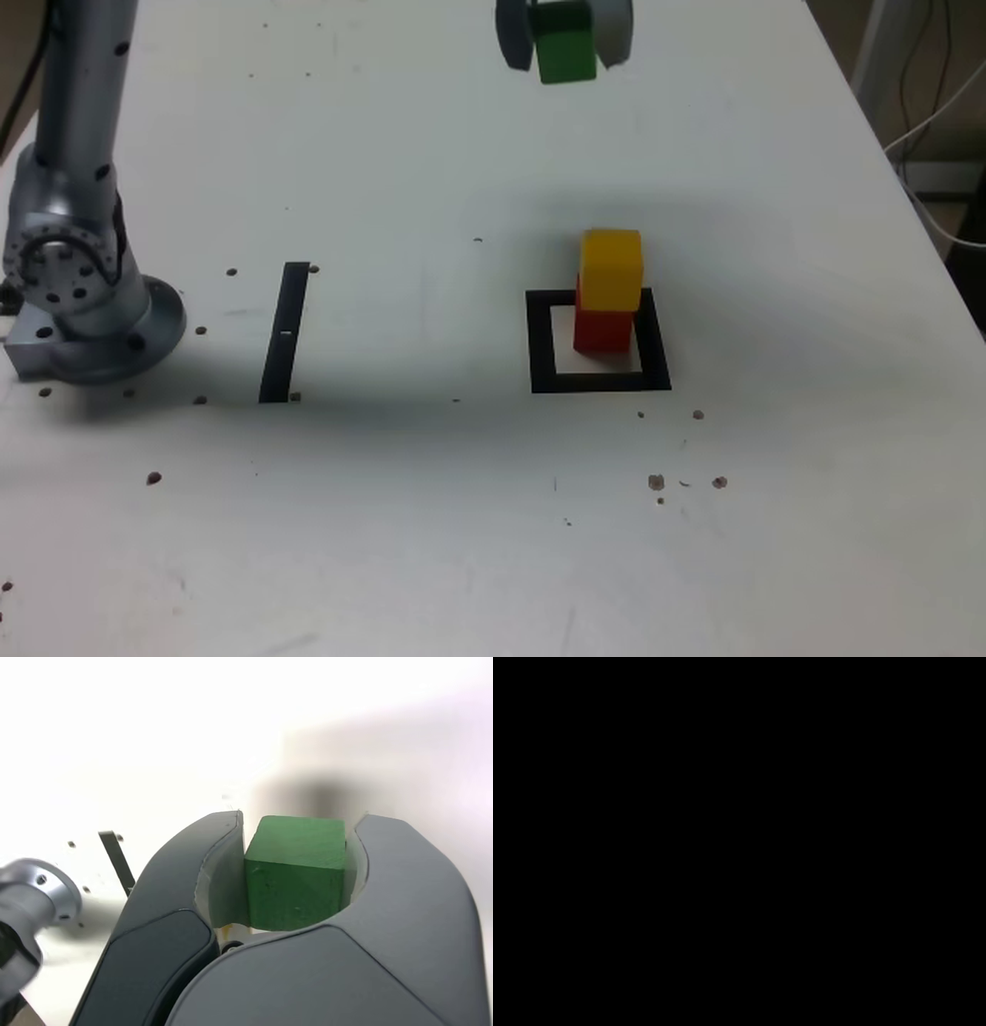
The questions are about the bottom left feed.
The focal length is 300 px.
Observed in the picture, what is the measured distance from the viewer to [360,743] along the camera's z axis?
26.5cm

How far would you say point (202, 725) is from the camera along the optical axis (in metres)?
0.27

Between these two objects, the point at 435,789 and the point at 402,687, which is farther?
the point at 435,789

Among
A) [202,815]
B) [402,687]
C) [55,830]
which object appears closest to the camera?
[402,687]

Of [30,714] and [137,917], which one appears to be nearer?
[137,917]

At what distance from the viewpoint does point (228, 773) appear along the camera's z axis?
0.29 meters

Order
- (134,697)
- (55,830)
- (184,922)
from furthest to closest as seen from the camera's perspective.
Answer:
(55,830) > (134,697) > (184,922)

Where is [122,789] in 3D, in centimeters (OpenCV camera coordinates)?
(-12.7, -5.5, 31.3)

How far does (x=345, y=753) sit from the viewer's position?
0.888 ft

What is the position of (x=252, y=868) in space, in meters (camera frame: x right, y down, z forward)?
(0.003, 0.010, 0.115)

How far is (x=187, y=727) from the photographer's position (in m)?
0.28

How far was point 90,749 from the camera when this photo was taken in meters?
0.30

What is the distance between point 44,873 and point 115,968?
0.37m

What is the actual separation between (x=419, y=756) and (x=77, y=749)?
32.5 centimetres

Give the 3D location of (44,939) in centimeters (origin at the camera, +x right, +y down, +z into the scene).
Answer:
(-29.7, 14.6, 44.4)

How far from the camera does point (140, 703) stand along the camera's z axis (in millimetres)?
271

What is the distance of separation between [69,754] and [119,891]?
171 millimetres

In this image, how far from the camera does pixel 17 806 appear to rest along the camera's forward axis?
0.34 metres

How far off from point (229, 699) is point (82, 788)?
183 millimetres

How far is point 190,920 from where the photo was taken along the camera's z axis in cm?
7.3

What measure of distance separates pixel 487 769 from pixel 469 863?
98 millimetres

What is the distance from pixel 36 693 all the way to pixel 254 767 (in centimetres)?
21.5

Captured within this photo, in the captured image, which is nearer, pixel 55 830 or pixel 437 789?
pixel 437 789
